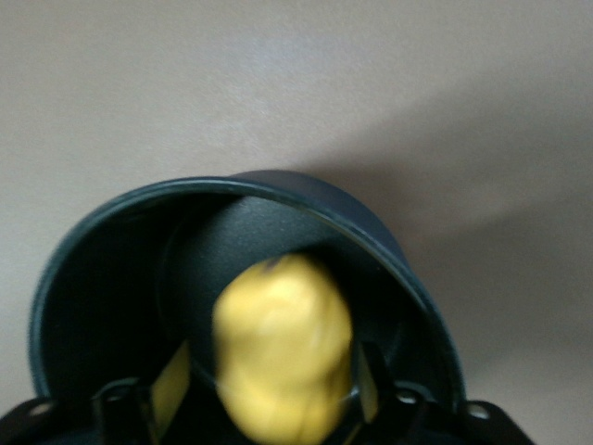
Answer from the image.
(1) What's the depth to pixel (152, 161) in inches?
Solution: Judging by eye, pixel (152, 161) is 8 inches from the camera.
(2) At what distance from the camera does the potato at pixel (283, 362) appear in inches?
Solution: The depth of the potato at pixel (283, 362) is 6 inches.
(3) Estimate the camera's range to pixel (570, 286). [inches]
Solution: The distance from the camera to pixel (570, 286) is 7 inches.
(4) Work out how far pixel (481, 44) is from the camera's viewpoint. [inches]
Solution: Along the camera's viewing axis, pixel (481, 44) is 7 inches out.
(5) Measured from the camera, is pixel (388, 375) farther than pixel (452, 331)?
Solution: No.
(6) Please report the distance between the lens and pixel (209, 373). [inches]
Solution: Pixel (209, 373) lies at roughly 8 inches from the camera.
(7) What's the depth to pixel (304, 132) in inches?
Solution: Pixel (304, 132) has a depth from the camera of 7 inches.
